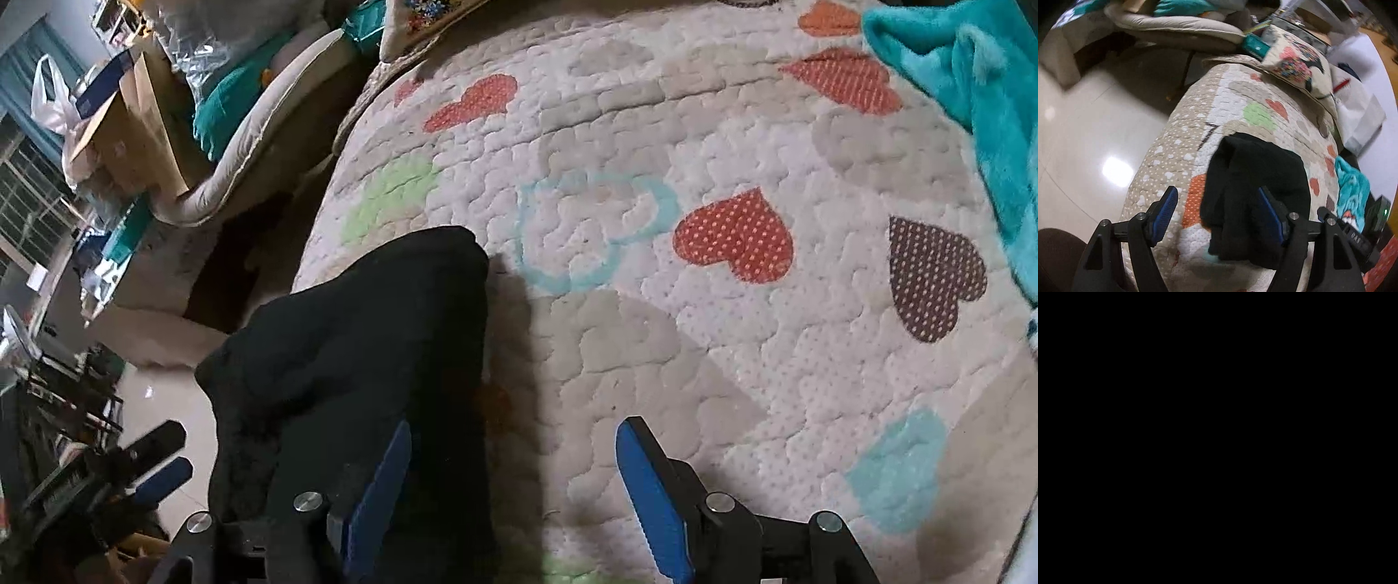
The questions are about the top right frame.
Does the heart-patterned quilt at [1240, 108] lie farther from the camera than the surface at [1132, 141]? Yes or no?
No.
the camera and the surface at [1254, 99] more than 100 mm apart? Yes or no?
Yes.
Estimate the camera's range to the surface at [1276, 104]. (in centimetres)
38.3
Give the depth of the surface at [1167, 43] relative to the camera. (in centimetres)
36.2
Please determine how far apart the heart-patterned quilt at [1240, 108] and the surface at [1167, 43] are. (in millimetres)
378
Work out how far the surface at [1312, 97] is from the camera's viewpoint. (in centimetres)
39.8
